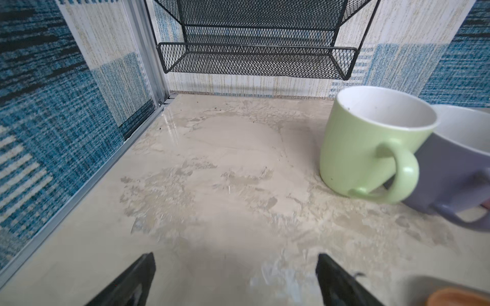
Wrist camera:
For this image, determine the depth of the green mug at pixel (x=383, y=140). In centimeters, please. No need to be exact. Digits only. 14
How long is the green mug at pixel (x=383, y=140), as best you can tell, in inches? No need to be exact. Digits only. 5
